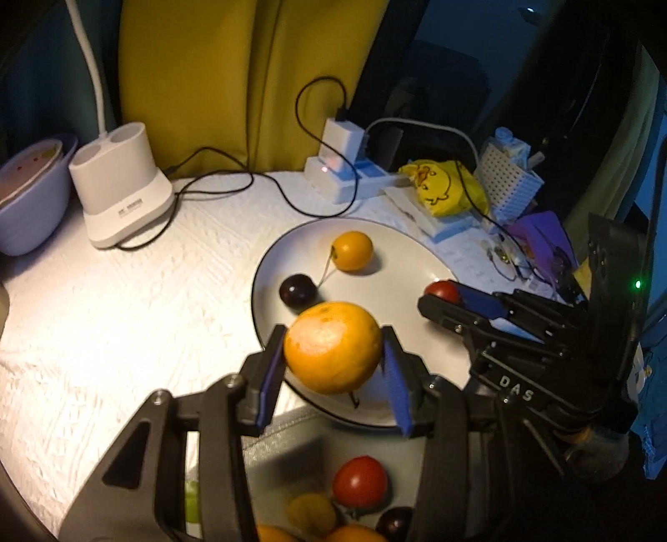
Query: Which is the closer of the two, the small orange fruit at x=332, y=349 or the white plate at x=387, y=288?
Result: The small orange fruit.
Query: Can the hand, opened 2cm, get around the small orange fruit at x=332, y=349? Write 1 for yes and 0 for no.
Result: 0
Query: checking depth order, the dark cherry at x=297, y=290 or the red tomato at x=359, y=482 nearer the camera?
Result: The red tomato.
